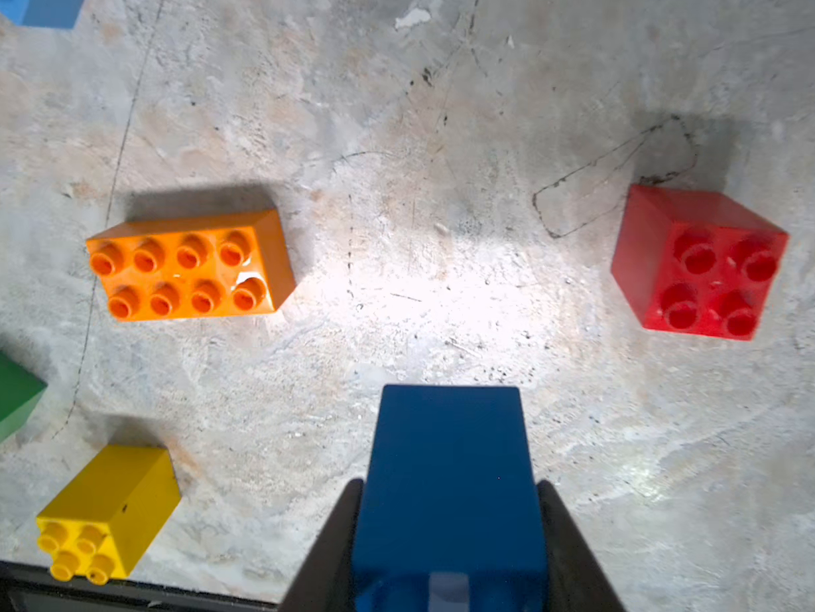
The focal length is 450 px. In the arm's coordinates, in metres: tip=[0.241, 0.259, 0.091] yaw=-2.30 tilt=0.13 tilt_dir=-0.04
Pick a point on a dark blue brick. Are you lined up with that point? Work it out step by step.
Dark blue brick: at (447, 451)
Where the gripper would land: (446, 507)
Gap right in the image ~ 0.000 m
Gap up in the image ~ 0.015 m
Image right, in the arm's axes = (cos(yaw), sin(yaw)) = (cos(-2.30), sin(-2.30)) = (-0.666, -0.746)
Image up, in the arm's axes = (-sin(yaw), cos(yaw)) = (0.746, -0.666)
Move = gap right * image right + gap up * image up = 0.000 * (-0.666, -0.746) + 0.015 * (0.746, -0.666) = (0.011, -0.010) m
New position = tip + move = (0.241, 0.259) + (0.011, -0.010) = (0.252, 0.249) m
Distance to move = sqrt(0.011**2 + (-0.010)**2) = 0.015 m
Lined up (within 0.02 m)? 0.015 < 0.02, so yes
